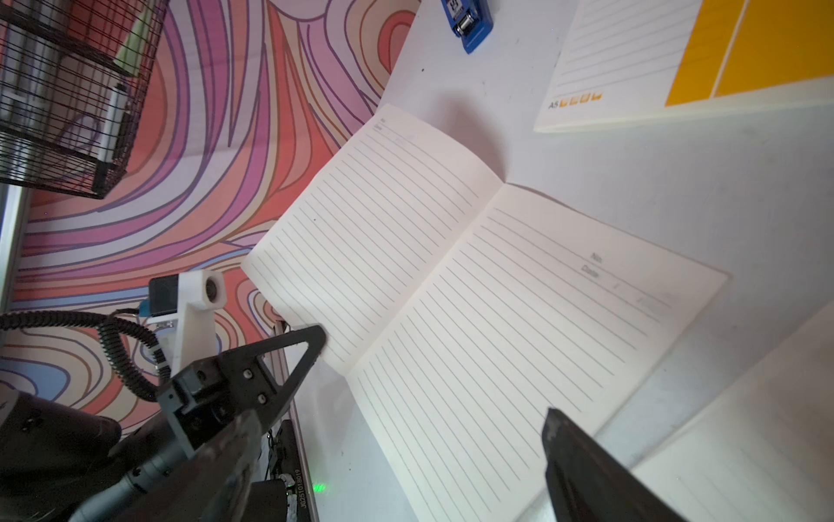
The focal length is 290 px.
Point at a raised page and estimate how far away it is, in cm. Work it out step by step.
Pixel: (374, 212)
Endpoints: (291, 322), (448, 137)
Apparent size = sqrt((448 - 291)^2 + (322 - 137)^2) = 243 px
True size: about 21.0 cm
Distance from the camera = focal length * true size / apparent size = 290 * 21.0 / 243 = 25.1 cm
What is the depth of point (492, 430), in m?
0.19
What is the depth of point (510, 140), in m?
0.24
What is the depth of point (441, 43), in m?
0.37
